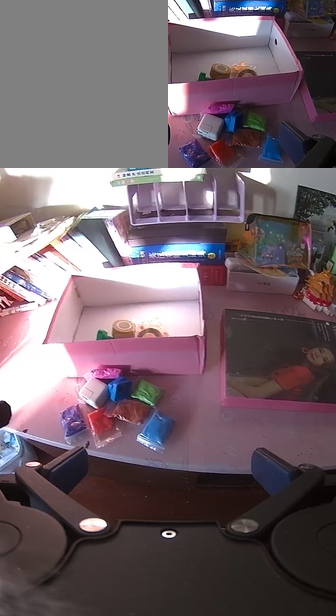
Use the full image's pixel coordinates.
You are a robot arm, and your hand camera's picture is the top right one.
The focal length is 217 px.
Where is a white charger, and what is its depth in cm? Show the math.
Position in the image: (209, 127)
Endpoints: (206, 138), (214, 115)
Span in the image = sqrt((214 - 206)^2 + (138 - 115)^2) = 24 px
Actual span: about 4.9 cm
Distance from the camera = focal length * actual span / span in the image = 217 * 4.9 / 24 = 44.3 cm
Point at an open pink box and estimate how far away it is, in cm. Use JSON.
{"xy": [231, 94], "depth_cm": 43.6}
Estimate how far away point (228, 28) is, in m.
0.559
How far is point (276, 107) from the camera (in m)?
0.491
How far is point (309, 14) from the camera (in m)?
0.627
